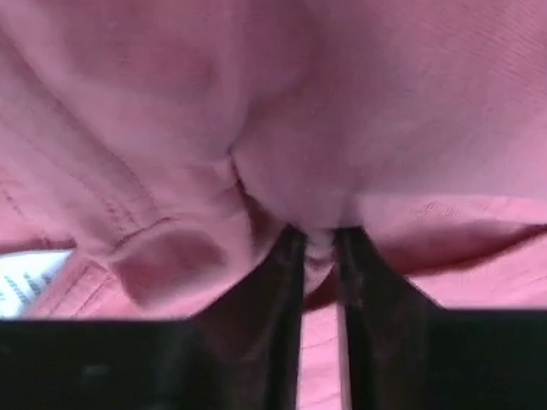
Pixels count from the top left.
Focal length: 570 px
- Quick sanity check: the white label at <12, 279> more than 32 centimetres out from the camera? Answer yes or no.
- No
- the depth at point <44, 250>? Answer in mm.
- 151 millimetres
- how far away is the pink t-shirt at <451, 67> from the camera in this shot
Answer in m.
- 0.098 metres
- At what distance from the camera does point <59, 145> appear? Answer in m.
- 0.117 metres
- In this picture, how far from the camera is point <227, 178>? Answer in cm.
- 12.6 centimetres
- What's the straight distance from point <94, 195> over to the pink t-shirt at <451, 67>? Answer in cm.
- 8.2 centimetres
